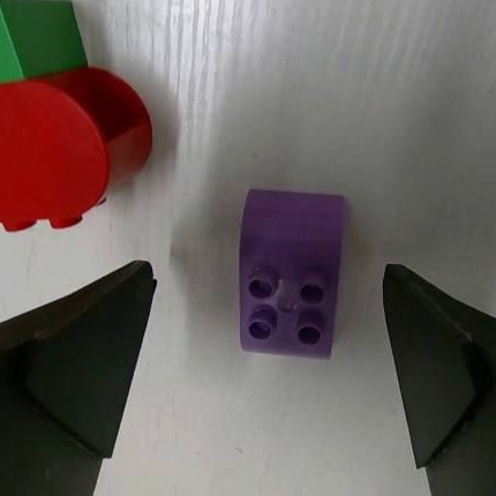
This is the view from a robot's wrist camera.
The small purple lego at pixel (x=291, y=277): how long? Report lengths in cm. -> 5.5 cm
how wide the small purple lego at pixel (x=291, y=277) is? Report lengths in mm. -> 31 mm
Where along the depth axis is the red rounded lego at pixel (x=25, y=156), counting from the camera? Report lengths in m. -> 0.121 m
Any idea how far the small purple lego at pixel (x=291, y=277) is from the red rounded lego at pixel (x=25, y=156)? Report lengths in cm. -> 8.2 cm
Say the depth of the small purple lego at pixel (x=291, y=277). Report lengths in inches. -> 5.5 in
